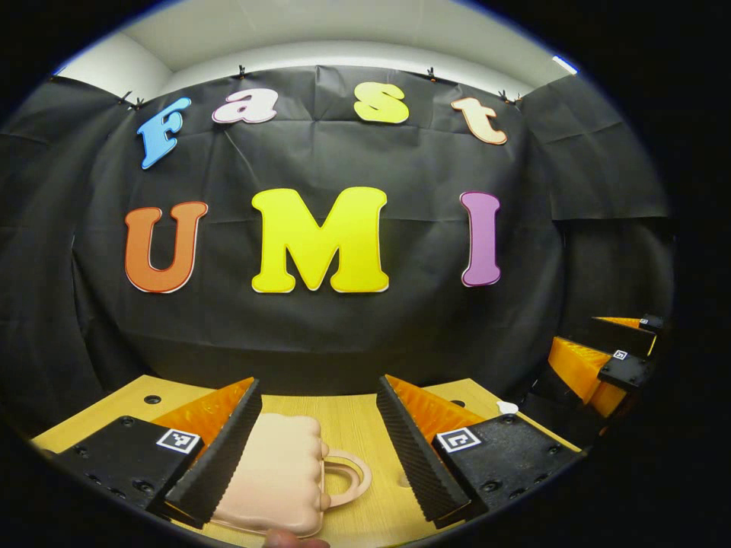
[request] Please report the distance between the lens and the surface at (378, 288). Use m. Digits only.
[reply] 0.544
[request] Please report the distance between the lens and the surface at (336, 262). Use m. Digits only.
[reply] 0.526
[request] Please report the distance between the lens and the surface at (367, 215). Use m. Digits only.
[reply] 0.540
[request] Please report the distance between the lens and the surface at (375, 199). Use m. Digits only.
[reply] 0.544
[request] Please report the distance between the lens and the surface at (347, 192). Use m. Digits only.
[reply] 0.531
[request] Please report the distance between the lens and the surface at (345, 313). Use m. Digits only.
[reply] 0.533
